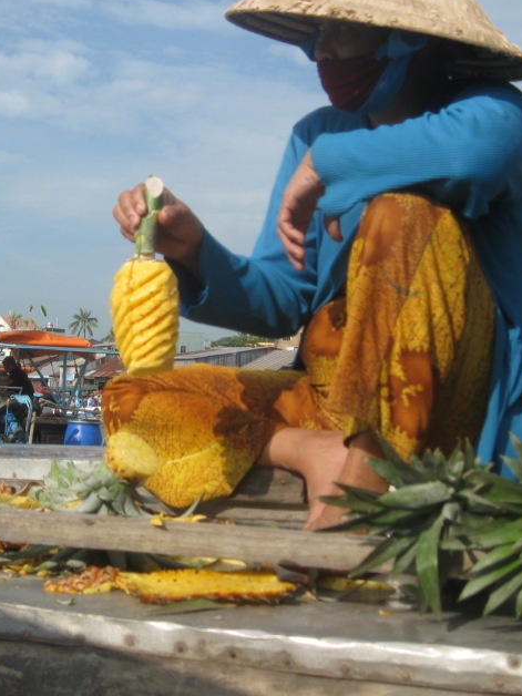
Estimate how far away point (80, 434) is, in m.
9.992
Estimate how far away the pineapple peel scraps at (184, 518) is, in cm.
192.4
